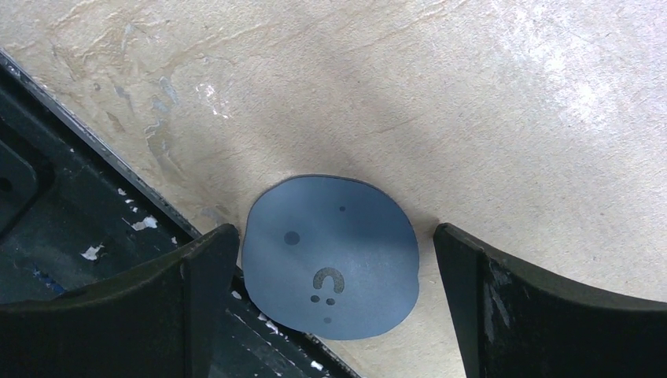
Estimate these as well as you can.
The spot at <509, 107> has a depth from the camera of 13.3 centimeters.
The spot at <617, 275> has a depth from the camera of 15.7 centimeters.
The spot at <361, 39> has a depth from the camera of 12.6 centimeters.
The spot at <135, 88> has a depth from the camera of 13.4 centimeters.
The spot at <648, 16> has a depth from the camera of 12.1 centimeters.
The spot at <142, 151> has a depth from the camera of 14.3 centimeters.
